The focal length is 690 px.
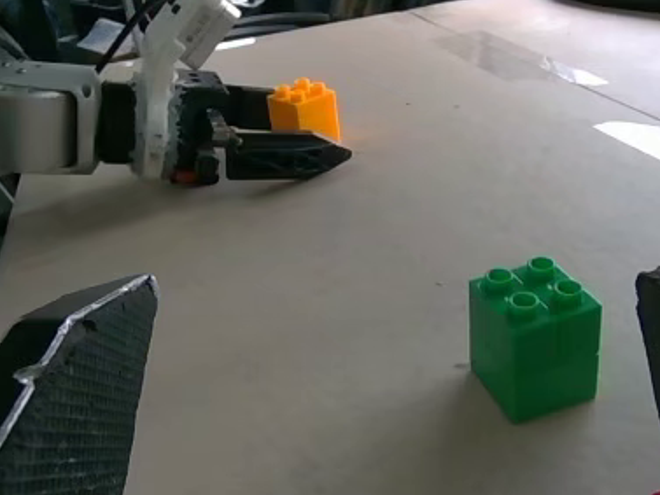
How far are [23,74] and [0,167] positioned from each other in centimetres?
5.4

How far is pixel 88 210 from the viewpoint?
16.07 inches

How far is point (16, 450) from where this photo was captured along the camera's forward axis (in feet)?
0.211

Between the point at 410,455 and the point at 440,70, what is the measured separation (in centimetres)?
41.4

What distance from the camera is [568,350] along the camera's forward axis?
8.61 inches

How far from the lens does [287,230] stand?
0.360 metres

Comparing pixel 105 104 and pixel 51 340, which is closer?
pixel 51 340

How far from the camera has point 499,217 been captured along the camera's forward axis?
342mm

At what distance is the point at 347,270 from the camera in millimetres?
318

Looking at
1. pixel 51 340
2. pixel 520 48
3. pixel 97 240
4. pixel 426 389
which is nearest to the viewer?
pixel 51 340

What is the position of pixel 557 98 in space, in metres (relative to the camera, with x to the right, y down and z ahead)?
(0.160, -0.104, 0.478)

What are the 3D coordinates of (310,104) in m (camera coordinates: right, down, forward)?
(-0.012, -0.088, 0.425)

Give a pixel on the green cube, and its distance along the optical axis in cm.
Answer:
[538, 336], 21.4 cm

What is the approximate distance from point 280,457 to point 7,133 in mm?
252

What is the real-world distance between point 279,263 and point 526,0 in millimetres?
580

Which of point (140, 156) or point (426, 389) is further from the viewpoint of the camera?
point (140, 156)

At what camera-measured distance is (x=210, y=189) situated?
41.5 cm

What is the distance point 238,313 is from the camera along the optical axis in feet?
0.979
